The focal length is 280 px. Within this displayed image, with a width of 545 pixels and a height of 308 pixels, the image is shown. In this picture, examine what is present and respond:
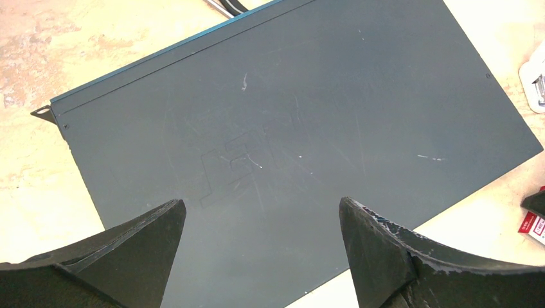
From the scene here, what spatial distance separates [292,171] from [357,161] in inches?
2.68

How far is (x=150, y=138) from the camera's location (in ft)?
0.912

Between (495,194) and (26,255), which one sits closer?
(26,255)

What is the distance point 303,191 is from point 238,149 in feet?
0.255

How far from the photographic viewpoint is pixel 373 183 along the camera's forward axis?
0.923ft

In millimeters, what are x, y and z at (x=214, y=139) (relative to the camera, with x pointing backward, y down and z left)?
(-281, -17, 63)

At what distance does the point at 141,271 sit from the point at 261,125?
204 mm

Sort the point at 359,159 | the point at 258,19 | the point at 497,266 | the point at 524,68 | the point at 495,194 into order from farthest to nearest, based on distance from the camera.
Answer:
1. the point at 524,68
2. the point at 495,194
3. the point at 258,19
4. the point at 359,159
5. the point at 497,266

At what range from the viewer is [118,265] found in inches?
3.33

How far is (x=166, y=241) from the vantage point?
0.123 metres

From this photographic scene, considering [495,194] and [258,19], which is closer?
[258,19]

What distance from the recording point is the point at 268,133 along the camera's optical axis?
285 mm

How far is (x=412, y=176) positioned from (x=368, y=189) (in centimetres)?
4.9

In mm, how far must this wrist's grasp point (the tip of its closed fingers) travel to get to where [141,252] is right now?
65

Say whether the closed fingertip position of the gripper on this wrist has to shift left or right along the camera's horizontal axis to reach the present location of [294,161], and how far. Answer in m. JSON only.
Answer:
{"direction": "right", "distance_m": 0.025}

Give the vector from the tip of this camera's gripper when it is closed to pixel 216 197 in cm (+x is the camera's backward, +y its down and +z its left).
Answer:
(-12.4, 1.5, 5.1)

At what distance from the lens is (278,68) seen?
0.977 feet

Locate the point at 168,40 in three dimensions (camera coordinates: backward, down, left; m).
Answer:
(-0.341, -0.145, 0.135)

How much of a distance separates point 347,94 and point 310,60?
0.055 m

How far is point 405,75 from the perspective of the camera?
0.997 ft

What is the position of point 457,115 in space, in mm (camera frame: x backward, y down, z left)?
(-299, -45, -198)

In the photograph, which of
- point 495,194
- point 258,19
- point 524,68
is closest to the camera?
point 258,19

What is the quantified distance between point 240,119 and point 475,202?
296 millimetres

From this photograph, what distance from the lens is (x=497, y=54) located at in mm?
363

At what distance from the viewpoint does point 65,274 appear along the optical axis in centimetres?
6.3

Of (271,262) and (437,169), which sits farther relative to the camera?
(437,169)

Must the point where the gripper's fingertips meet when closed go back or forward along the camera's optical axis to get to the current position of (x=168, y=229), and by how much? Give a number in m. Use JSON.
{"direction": "back", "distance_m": 0.023}
